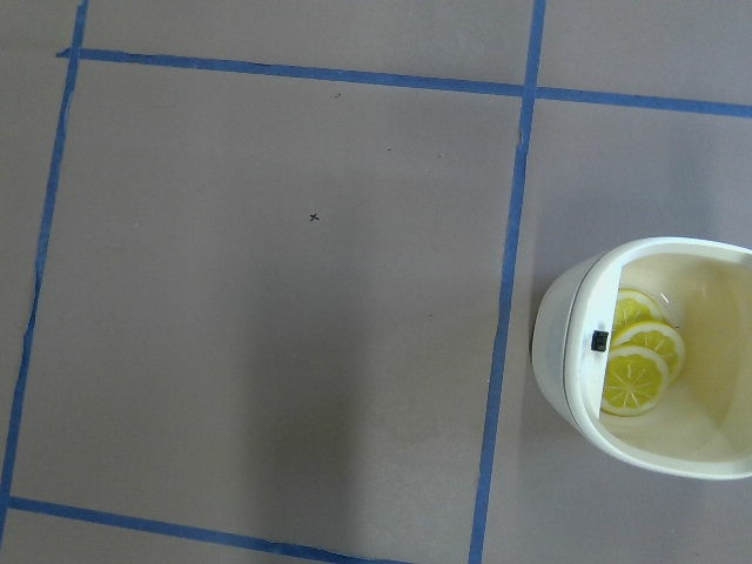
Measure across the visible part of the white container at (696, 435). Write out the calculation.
True size ≈ 12.6 cm
Edges: (642, 240), (642, 467)
Size in pixels = 467 - 240 = 227 px
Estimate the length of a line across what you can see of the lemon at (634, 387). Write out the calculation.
True size ≈ 5.4 cm
Edges: (630, 414), (641, 347)
Size in pixels = sqrt((641 - 630)^2 + (414 - 347)^2) = 68 px
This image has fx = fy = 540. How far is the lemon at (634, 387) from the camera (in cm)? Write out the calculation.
Distance = focal length * true size / size in pixels = 540 * 5.4 / 68 = 42.9 cm
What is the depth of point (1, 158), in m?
0.486
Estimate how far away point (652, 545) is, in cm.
42.7
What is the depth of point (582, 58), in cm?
45.3
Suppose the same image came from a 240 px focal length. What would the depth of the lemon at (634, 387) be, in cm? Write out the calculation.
Distance = focal length * true size / size in pixels = 240 * 5.4 / 68 = 19.1 cm
